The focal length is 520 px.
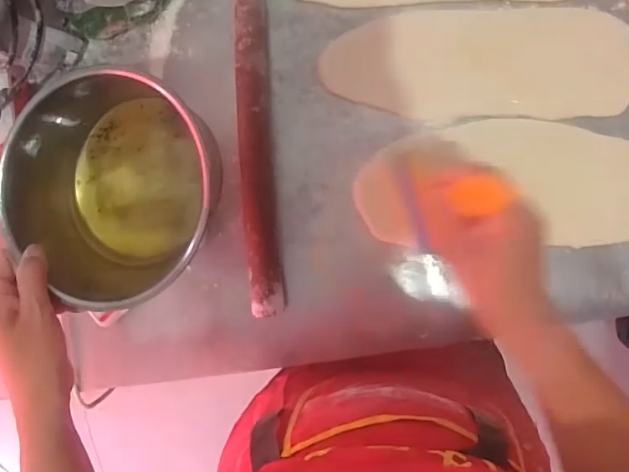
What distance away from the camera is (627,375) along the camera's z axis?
4.197ft

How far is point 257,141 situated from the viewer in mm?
467

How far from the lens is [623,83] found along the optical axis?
44.9 centimetres

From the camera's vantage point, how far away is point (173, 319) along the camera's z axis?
1.668 feet

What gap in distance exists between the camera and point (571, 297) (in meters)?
0.47

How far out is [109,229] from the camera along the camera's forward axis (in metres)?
0.40

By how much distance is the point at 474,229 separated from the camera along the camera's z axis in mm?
330

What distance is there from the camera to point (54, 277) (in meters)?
0.39

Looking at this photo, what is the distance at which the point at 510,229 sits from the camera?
323mm
